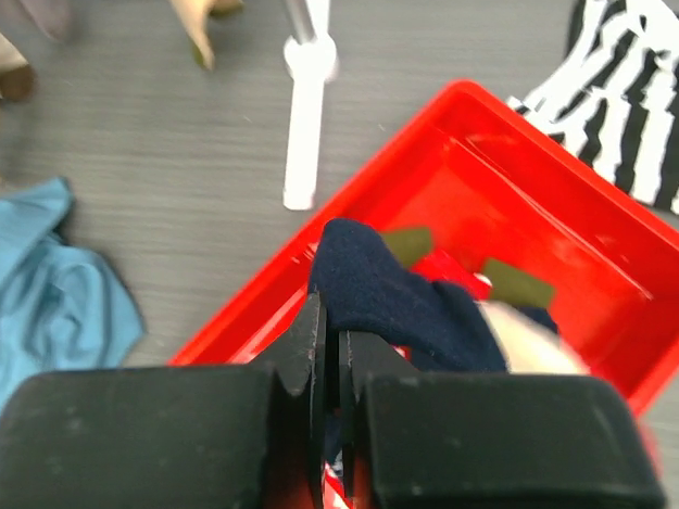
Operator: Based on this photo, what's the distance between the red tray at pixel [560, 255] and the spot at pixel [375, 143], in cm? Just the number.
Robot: 22.4
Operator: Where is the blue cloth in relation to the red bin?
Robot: To the left of the bin
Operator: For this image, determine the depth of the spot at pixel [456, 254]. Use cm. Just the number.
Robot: 43.0
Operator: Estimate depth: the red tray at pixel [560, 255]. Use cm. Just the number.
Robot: 41.9
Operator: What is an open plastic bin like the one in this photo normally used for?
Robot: It is used for holding, storing or carrying items.
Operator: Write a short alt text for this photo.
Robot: Gripper holding dark cloth over a red bin
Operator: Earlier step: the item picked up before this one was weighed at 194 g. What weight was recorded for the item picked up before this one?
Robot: 194 g
